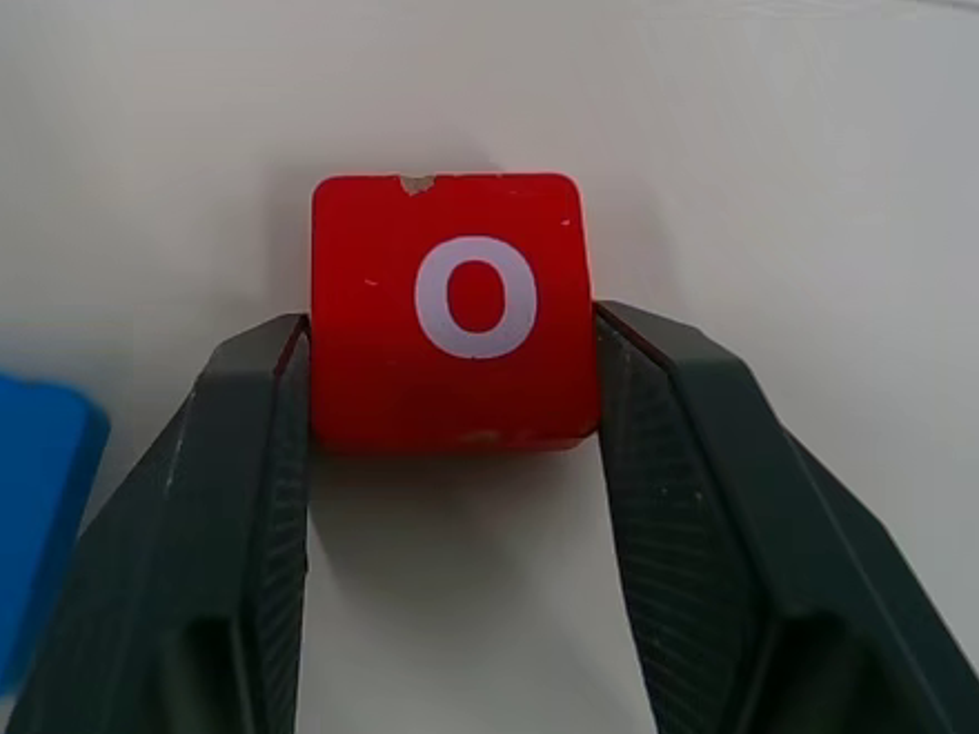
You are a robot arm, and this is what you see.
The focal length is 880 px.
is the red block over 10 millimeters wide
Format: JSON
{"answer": true}

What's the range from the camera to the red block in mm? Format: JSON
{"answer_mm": 99}

